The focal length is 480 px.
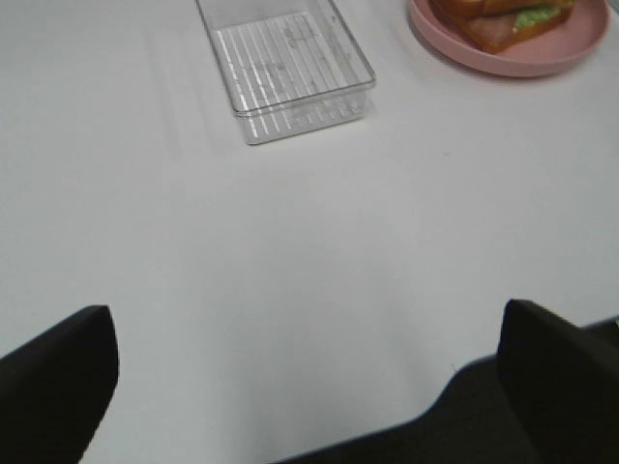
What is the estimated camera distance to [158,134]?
458 mm

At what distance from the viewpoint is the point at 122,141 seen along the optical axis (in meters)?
0.454

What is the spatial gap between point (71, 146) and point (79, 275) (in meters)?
0.138

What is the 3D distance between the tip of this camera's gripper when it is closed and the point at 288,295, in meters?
0.254

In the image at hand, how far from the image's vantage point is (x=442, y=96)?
482mm

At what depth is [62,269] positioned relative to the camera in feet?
1.266

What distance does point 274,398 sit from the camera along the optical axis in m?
0.332

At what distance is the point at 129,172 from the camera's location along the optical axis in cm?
43.5

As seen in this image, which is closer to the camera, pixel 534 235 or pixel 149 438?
pixel 149 438

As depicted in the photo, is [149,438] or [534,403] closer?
[534,403]

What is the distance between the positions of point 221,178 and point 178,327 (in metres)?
0.139

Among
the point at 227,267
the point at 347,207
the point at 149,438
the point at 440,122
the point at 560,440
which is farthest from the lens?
the point at 440,122

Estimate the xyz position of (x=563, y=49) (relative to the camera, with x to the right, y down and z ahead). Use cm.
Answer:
(26.8, -16.9, 50.5)

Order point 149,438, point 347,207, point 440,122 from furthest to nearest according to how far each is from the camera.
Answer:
point 440,122, point 347,207, point 149,438

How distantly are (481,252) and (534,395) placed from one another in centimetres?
29.9

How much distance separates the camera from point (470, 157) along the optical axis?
442 mm

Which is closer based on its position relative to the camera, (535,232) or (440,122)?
(535,232)

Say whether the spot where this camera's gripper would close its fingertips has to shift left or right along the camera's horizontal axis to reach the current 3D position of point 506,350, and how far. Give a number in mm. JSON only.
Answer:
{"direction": "right", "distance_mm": 49}

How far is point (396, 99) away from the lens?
0.481 metres

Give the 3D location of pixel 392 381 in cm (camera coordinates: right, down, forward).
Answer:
(5.9, 12.0, 33.8)

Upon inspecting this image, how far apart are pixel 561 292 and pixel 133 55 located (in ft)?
1.538

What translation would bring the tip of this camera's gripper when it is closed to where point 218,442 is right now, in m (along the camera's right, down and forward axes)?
(-0.059, 0.121, 0.197)

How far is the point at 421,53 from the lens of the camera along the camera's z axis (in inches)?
20.28

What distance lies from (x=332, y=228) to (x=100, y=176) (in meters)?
0.215

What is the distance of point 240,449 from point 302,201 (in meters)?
0.198

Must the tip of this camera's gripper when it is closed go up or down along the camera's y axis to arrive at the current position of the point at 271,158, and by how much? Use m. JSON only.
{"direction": "up", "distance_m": 0.081}

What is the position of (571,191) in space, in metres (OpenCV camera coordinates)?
(0.230, -0.016, 0.421)
